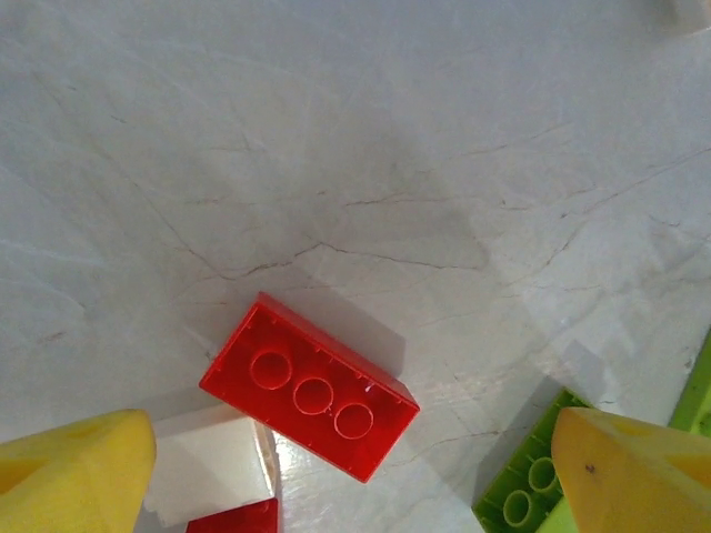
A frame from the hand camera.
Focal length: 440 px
Seen from the camera, which is farther off, the upturned red lego at (309, 386) or the green lego at (522, 489)?

green lego

Guess how far the pale block at (211, 461) is from the lens. Measure in cm. Just the number.

14.6

Say which is more distant from the camera: point (373, 381) or point (502, 218).

point (502, 218)

Is point (37, 408) less than 9 cm away from where the picture was taken? Reply YES or NO.

NO

